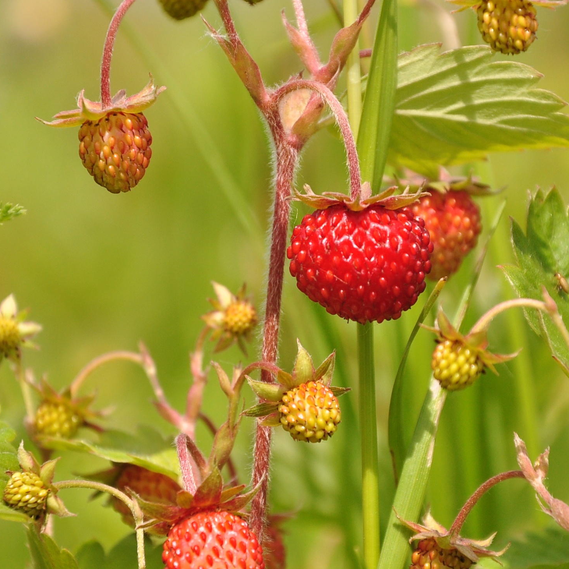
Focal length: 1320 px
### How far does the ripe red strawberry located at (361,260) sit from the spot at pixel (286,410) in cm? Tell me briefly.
I'd say 1.6 centimetres.

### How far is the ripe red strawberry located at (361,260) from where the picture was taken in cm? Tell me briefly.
Somewhere near 12.9 centimetres.

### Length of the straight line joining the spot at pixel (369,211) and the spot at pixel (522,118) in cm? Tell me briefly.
Around 2.8 centimetres.

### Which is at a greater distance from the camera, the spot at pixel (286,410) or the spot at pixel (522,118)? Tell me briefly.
Looks like the spot at pixel (522,118).

